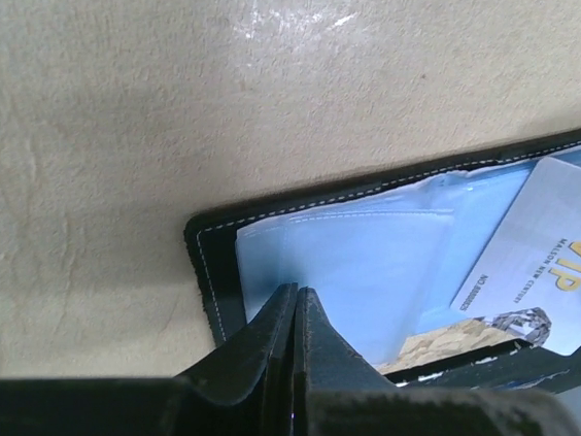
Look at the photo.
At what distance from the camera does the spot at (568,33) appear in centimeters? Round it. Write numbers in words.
twelve centimetres
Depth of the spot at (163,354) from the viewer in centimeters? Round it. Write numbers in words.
seventeen centimetres
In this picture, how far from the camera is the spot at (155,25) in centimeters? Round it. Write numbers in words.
nine centimetres
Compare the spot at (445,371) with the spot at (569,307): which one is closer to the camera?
the spot at (569,307)
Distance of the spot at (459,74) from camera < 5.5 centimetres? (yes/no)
no
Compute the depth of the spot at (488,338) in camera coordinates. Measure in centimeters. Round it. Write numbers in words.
twenty-seven centimetres
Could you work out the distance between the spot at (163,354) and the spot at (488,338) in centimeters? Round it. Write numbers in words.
twenty centimetres
